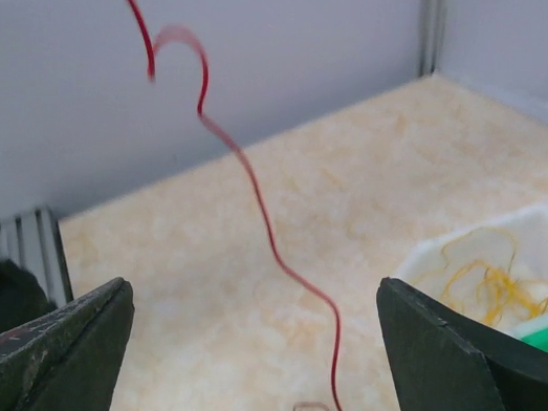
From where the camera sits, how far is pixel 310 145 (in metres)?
0.726

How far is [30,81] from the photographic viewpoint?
0.596m

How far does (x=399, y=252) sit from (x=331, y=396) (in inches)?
7.69

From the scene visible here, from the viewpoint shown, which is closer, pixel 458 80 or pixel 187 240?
pixel 187 240

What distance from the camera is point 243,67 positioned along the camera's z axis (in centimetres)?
72.1

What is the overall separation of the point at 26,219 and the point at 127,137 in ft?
0.635

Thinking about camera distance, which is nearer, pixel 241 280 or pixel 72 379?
pixel 72 379

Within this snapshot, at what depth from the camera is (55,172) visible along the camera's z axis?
67.2 centimetres

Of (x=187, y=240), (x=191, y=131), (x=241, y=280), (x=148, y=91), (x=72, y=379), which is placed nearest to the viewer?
(x=72, y=379)

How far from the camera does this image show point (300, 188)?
646mm

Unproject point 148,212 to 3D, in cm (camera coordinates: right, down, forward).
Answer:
(-18.1, 1.0, 65.2)

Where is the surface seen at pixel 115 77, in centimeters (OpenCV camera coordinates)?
(-22.3, -18.0, 64.0)

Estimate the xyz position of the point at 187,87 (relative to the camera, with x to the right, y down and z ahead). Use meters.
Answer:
(-0.133, -0.179, 0.696)

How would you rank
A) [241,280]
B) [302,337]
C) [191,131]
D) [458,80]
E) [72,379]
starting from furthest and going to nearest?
1. [458,80]
2. [191,131]
3. [241,280]
4. [302,337]
5. [72,379]

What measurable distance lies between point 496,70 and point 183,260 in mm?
600

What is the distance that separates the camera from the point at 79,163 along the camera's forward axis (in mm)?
681

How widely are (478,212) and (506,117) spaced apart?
23.2 cm

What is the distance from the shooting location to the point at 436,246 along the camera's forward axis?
428 millimetres

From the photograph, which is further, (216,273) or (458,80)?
(458,80)

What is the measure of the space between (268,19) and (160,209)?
12.99 inches

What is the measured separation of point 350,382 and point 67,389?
0.364 m

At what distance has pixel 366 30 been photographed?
790mm

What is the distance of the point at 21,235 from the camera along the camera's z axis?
0.649 metres
